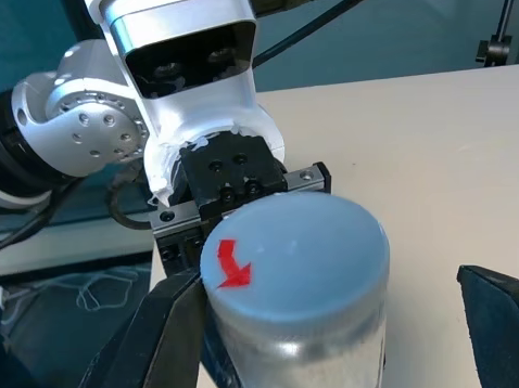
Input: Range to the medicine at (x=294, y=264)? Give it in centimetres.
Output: Roughly 11.3 centimetres
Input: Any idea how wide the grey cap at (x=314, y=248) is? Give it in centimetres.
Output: Roughly 4.9 centimetres
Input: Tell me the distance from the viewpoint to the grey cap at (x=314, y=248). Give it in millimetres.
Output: Roughly 117 millimetres
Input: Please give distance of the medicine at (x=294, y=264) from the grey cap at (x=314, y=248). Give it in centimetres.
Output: Roughly 0.8 centimetres
